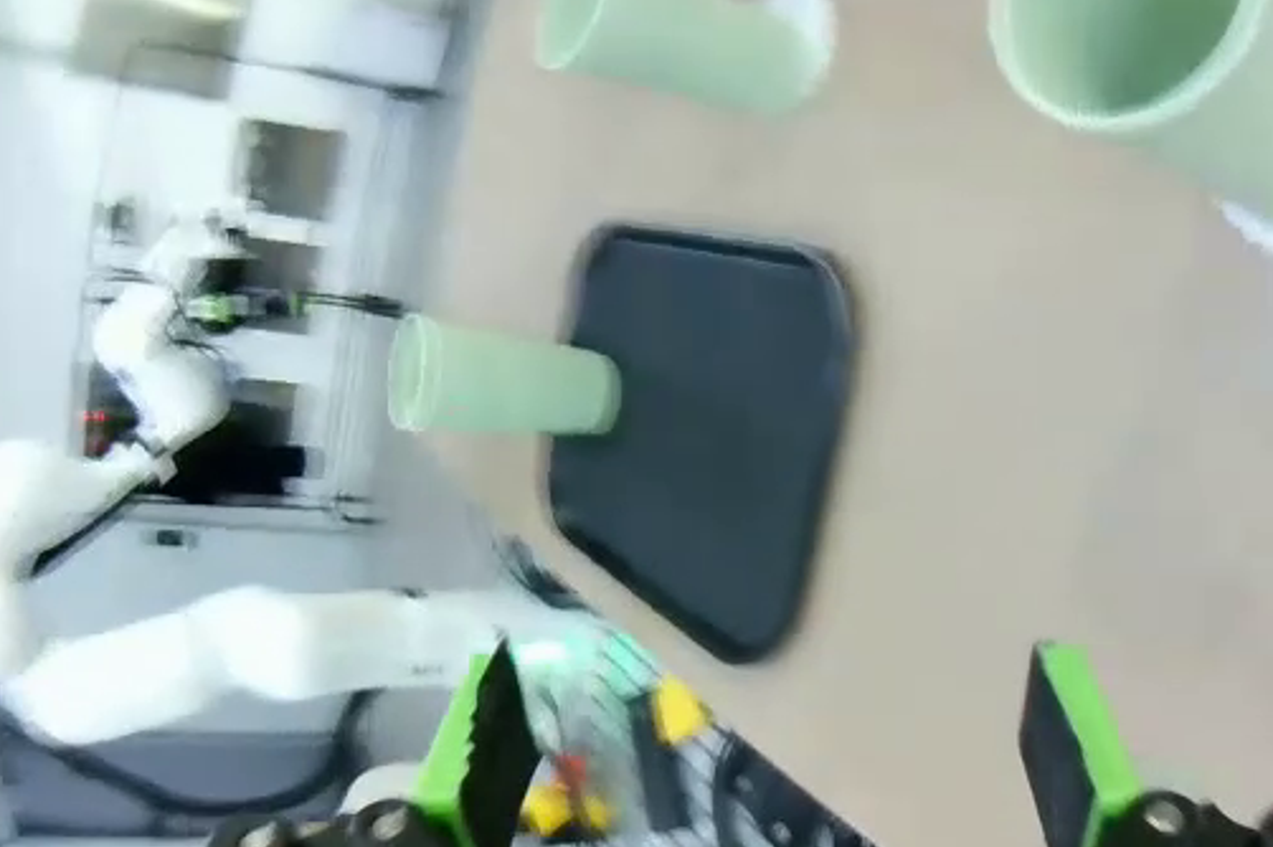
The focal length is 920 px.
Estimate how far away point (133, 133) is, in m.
3.21
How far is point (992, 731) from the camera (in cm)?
42.4
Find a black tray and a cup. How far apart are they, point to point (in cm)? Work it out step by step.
Black tray: pixel (698, 498), depth: about 62.2 cm
Cup: pixel (457, 379), depth: about 62.8 cm
Difference across the image: about 19.1 cm
Depth difference = 62.8 - 62.2 = 0.6 cm
Total distance = sqrt(difference across the image^2 + depth difference^2) = sqrt(19.1^2 + 0.6^2) = 19.1 cm
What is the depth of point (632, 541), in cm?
68.5
